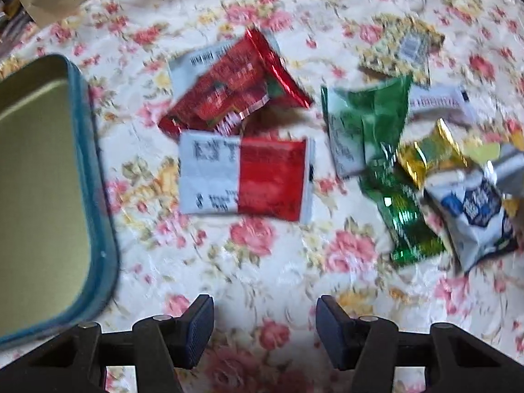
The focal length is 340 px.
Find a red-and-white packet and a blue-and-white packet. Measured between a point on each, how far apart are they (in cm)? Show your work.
Red-and-white packet: pixel (246, 179), depth ≈ 17.6 cm
Blue-and-white packet: pixel (473, 208), depth ≈ 16.1 cm
Offset in the image plane ≈ 12.3 cm
Depth offset = 17.6 - 16.1 = 1.5 cm
Straight-line distance = √(offset in the image plane² + depth offset²) = √(12.3² + 1.5²) = 12.4 cm
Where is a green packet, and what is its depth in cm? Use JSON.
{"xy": [368, 120], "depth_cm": 16.7}
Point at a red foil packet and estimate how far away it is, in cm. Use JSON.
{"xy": [237, 91], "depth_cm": 17.9}
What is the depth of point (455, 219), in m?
0.163
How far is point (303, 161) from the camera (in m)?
0.176
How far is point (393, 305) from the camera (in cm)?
16.9
